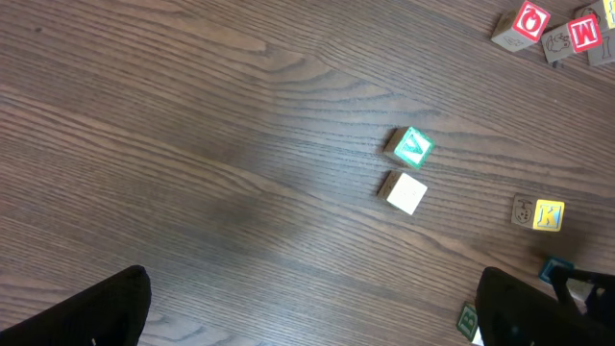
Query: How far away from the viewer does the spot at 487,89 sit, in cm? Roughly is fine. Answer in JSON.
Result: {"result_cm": 32}
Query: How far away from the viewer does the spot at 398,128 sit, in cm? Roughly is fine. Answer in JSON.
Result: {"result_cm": 31}
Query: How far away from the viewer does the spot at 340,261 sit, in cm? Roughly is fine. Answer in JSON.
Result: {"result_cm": 32}
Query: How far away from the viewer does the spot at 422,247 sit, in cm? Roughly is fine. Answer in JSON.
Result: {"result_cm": 33}
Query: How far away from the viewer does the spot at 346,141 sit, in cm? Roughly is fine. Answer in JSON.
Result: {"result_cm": 31}
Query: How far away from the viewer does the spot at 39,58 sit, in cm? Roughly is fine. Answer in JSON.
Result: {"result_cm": 28}
